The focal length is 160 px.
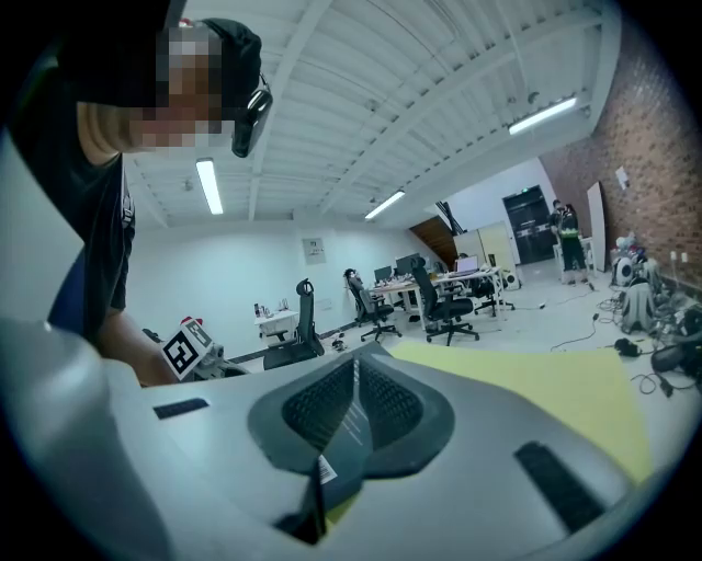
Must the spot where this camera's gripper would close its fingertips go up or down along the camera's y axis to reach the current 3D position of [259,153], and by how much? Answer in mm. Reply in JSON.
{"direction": "up", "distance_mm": 1529}

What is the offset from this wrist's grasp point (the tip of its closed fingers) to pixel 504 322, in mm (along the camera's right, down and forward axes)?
(2055, 592, 1628)

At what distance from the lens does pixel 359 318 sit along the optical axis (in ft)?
8.85

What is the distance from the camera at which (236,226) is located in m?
2.94

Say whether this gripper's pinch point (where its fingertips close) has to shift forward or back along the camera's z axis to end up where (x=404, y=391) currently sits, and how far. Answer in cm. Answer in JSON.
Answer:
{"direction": "back", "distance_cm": 4.5}

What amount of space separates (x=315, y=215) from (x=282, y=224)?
32.15 inches

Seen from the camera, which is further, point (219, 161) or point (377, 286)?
point (377, 286)

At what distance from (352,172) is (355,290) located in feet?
6.68

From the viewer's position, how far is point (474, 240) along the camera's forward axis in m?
4.77

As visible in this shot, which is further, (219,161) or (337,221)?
(337,221)

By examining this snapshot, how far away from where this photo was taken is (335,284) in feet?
12.38

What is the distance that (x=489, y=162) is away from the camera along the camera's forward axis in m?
2.33

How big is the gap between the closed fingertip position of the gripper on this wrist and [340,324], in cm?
373.3

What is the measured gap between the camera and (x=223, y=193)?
2262mm

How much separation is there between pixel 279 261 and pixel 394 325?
2.62 metres

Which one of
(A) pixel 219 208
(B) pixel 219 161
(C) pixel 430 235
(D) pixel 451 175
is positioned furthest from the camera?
(C) pixel 430 235

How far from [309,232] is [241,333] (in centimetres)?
254.0

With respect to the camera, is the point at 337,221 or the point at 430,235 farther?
the point at 430,235

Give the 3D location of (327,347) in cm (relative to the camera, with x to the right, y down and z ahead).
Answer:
(-45.5, 130.2, 279.8)

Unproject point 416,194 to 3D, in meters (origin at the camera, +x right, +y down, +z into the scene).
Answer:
(1.623, -2.073, 3.840)

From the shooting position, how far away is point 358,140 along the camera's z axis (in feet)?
6.60

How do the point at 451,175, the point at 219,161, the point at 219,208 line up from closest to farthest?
1. the point at 219,161
2. the point at 219,208
3. the point at 451,175

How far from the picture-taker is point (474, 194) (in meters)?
5.84

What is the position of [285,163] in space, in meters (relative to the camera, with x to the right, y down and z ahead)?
(-1.028, -1.712, 2.154)

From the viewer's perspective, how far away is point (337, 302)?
3723mm

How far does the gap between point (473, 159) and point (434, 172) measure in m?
0.85

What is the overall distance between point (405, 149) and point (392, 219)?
2.35 m
